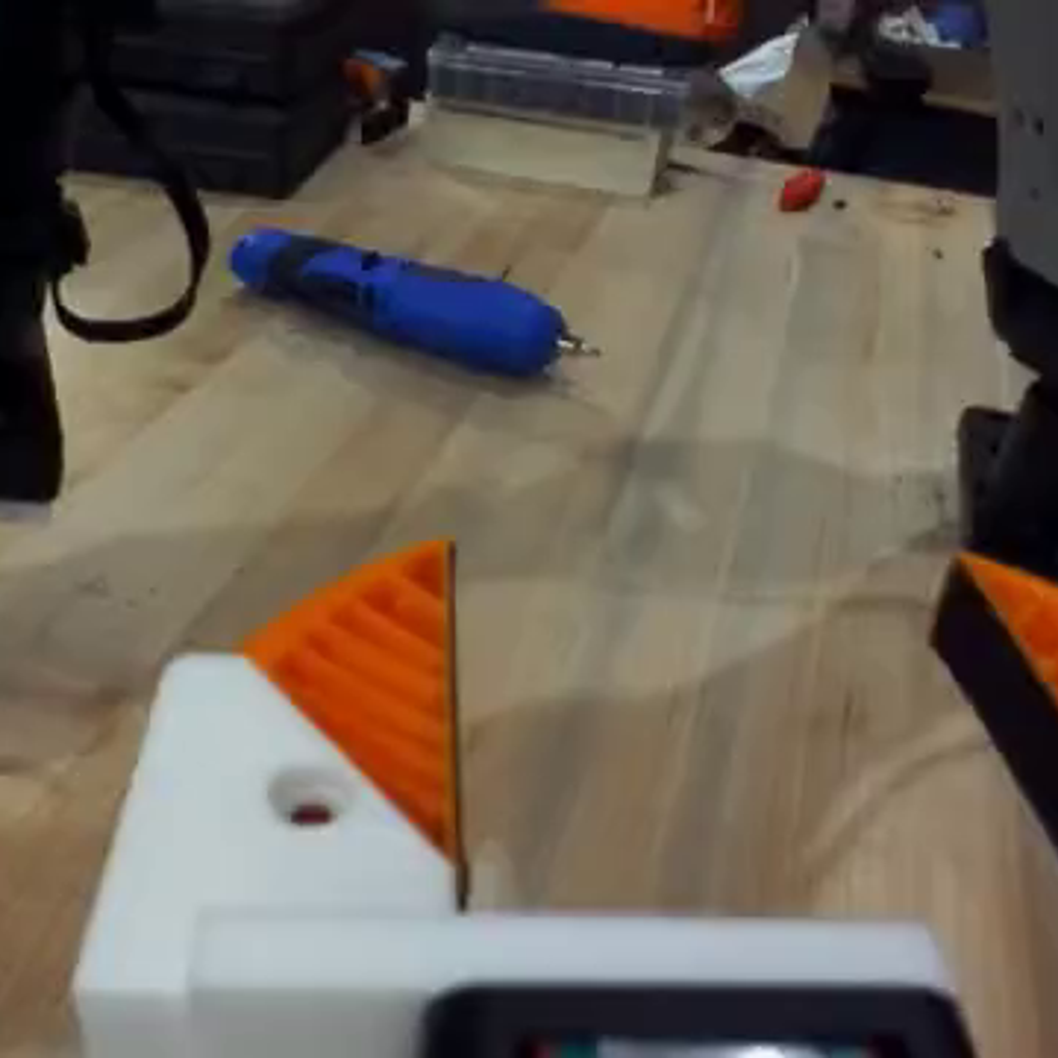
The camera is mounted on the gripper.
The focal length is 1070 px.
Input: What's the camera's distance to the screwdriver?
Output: 56.7 centimetres
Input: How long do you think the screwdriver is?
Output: 21.5 centimetres
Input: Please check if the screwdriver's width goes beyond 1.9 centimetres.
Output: yep
